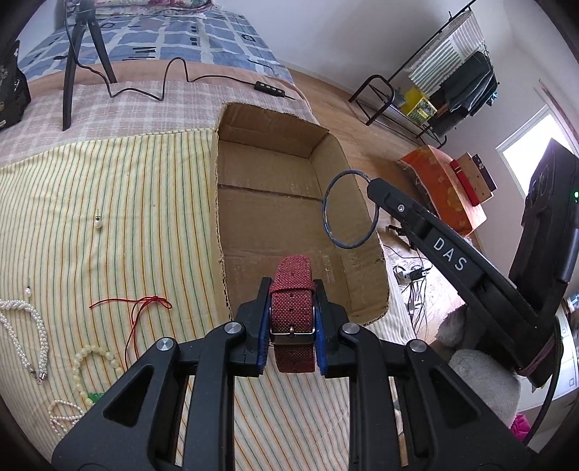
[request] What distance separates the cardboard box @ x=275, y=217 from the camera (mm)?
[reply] 258 millimeters
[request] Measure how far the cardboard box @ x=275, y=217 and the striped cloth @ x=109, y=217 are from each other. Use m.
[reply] 0.185 meters
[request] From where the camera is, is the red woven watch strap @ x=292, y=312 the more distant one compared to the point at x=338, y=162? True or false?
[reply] false
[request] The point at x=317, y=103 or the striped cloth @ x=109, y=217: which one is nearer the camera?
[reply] the striped cloth @ x=109, y=217
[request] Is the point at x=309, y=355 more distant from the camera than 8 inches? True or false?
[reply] false
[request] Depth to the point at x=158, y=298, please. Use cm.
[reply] 16.0 centimeters
